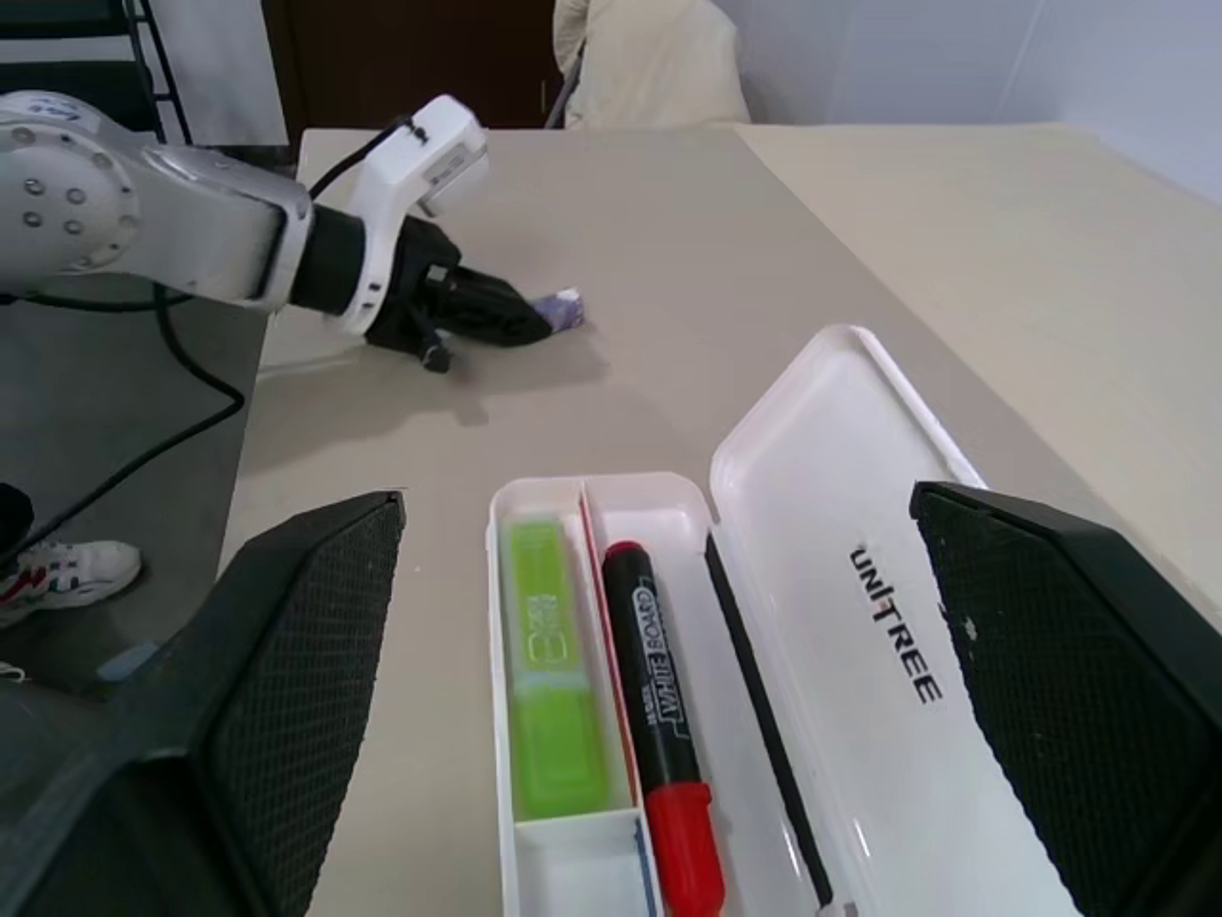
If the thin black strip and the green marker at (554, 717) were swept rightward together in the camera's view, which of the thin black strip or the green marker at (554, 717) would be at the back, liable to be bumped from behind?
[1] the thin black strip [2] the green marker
[2]
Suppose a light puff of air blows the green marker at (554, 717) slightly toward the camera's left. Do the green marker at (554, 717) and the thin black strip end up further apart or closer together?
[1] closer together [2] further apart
[2]
